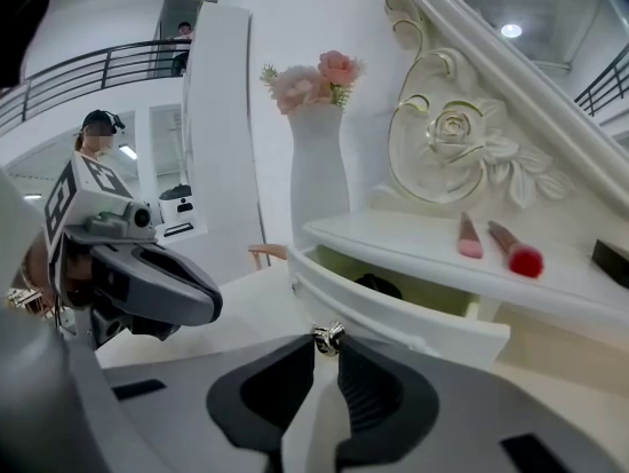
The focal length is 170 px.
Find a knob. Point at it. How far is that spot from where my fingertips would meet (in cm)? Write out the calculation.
Where the fingertips would meet: at (318, 334), depth: about 10.7 cm
Knob: at (329, 336), depth: about 9.1 cm
Forward = object depth - fingertip depth = 9.1 - 10.7 = -1.6 cm
Right of the fingertips: about 0.7 cm
Down from the fingertips: about -0.7 cm
Straight-line distance = sqrt(forward^2 + right^2 + down^2) = sqrt((-1.6)^2 + 0.7^2 + (-0.7)^2) = 1.9 cm
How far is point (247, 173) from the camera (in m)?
0.697
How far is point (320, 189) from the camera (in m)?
0.221
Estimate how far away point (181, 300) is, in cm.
9.1
